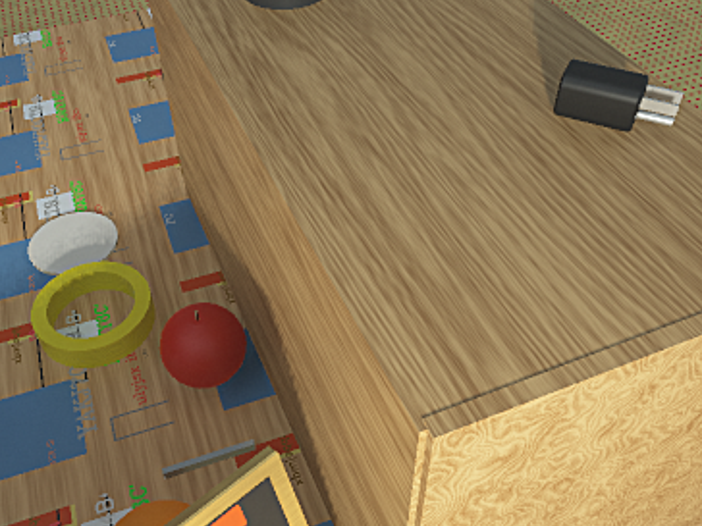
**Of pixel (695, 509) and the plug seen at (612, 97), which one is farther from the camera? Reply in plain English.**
The farther one is pixel (695, 509).

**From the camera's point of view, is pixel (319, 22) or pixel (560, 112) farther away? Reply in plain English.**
Pixel (319, 22) is deeper.

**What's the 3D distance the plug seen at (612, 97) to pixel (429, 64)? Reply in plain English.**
Estimated: 11.5 centimeters.

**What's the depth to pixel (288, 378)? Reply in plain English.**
It's 52.3 centimeters away.

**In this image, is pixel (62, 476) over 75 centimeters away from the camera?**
no

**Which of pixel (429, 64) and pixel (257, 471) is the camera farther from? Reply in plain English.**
Pixel (429, 64) is further.

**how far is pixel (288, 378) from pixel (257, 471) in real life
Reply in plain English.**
Close to 17.1 centimeters.

